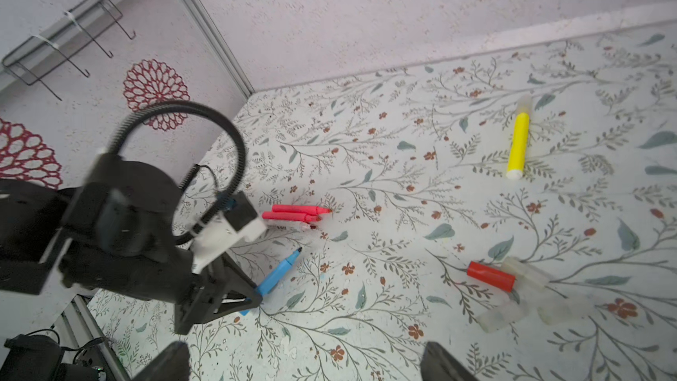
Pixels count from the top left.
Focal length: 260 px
In a mirrored copy of this image, which would be further left, the yellow pen located at (516, 165) or the white pen located at (286, 225)?
A) the yellow pen
B) the white pen
Answer: A
Someone told to hand over the left one of the yellow pen located at (516, 165) and the white pen located at (286, 225), as seen in this photo, gives the yellow pen located at (516, 165). Was that wrong?
A) yes
B) no
Answer: A
Would a hand coming straight in from the right edge of the frame pass the red cap located at (487, 274)'s horizontal position before reaching the blue pen located at (278, 273)'s?
A) yes
B) no
Answer: A
Making a collage where they overlap and the real depth order is kept, which of the red cap located at (487, 274) or the white pen located at (286, 225) goes behind?
A) the white pen
B) the red cap
Answer: A
For someone standing across from the camera and looking straight back at it, is the red cap located at (487, 274) to the left or right of the blue pen located at (278, 273)?
A) right
B) left
Answer: B
